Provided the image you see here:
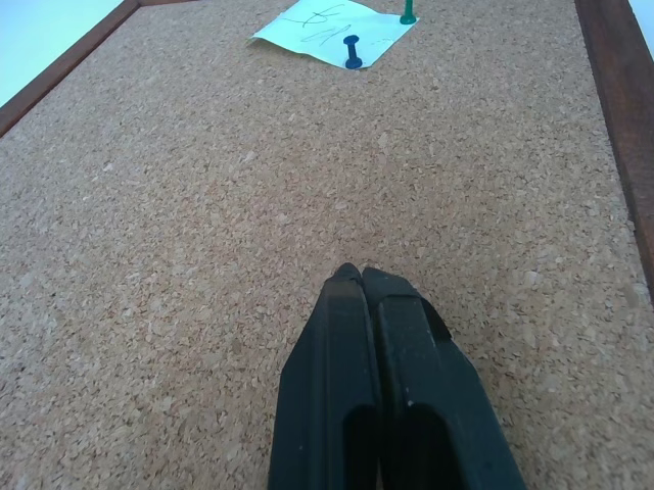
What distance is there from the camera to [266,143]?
0.153m

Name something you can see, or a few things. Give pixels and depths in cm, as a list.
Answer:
- blue pin (353, 52): 17.4 cm
- green pin (408, 15): 18.9 cm

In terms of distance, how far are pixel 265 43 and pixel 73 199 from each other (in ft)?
0.397

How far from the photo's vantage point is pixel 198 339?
10.7 centimetres

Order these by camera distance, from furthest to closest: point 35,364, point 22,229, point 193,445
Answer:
point 22,229 → point 35,364 → point 193,445

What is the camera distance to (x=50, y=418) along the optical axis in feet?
0.331

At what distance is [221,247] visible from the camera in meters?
0.125

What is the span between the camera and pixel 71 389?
0.343 feet

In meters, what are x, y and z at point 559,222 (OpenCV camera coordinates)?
(0.063, -0.007, 0.109)

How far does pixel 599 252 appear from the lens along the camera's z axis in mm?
102

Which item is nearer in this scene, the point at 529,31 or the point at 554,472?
the point at 554,472

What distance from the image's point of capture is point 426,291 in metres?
0.104

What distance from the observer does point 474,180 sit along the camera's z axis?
0.124 meters

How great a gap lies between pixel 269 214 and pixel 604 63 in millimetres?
135

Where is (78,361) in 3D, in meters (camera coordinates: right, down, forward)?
(-0.069, 0.031, 0.109)

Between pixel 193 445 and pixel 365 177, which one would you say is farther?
pixel 365 177

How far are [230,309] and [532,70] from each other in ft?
0.463
